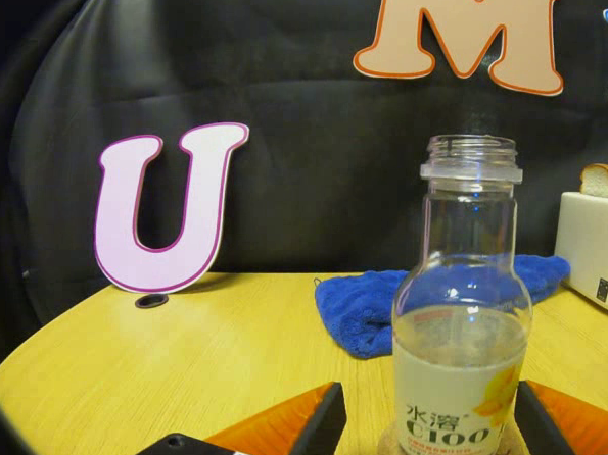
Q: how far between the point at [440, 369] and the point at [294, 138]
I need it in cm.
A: 41.4 cm.
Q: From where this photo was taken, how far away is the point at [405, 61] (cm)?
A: 39.2 cm.
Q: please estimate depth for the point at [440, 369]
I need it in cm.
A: 9.3 cm.
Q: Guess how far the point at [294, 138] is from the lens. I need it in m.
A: 0.452 m.
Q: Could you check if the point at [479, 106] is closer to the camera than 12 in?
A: No.
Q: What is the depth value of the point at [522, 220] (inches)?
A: 16.7 in.
